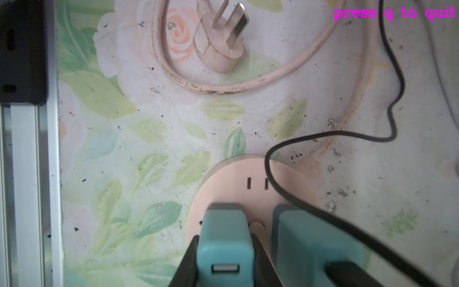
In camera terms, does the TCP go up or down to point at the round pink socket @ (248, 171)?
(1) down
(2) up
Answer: 2
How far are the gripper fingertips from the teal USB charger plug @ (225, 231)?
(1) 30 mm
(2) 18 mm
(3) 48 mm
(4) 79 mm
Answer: 2
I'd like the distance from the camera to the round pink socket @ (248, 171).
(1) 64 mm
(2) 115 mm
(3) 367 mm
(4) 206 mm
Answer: 2
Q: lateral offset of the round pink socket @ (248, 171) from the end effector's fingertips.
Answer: right: 18 mm
